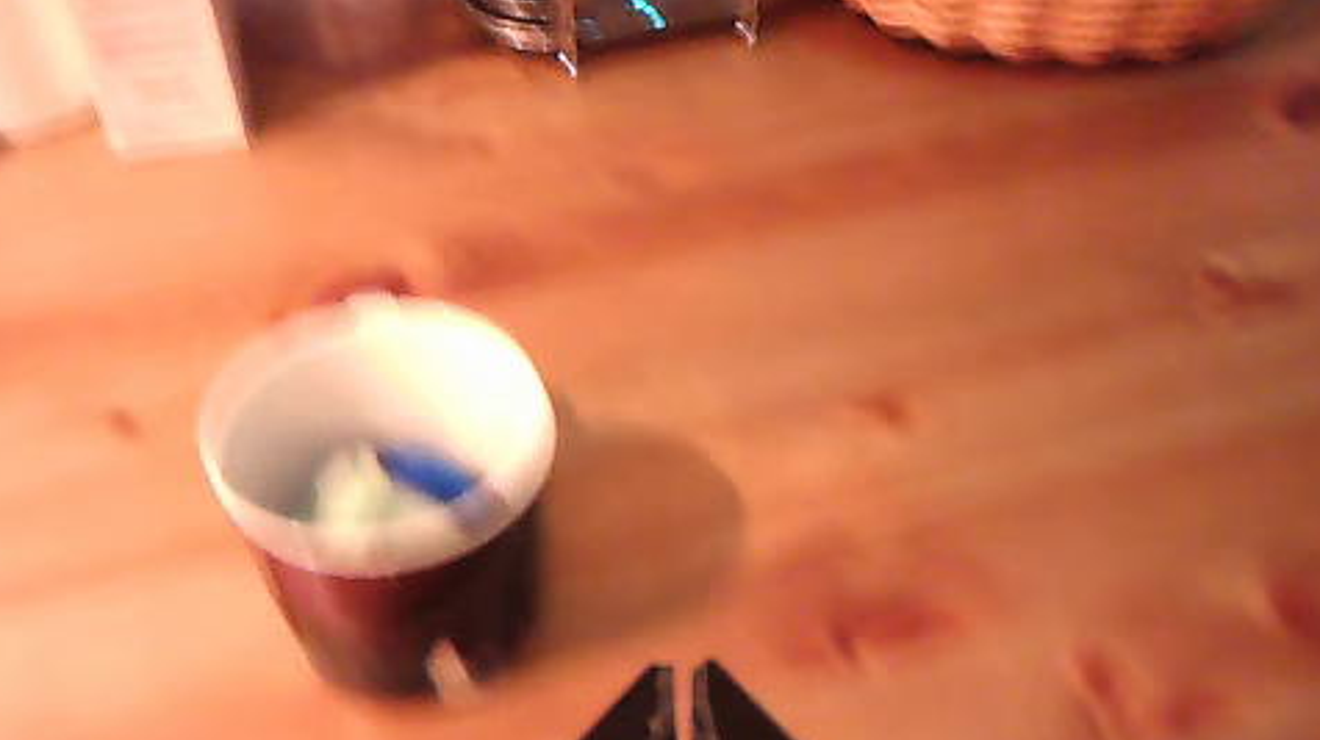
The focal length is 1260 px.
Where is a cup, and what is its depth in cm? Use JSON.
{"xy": [433, 588], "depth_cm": 29.2}
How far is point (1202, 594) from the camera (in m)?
0.363
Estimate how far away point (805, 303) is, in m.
0.451
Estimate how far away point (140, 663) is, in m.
0.347
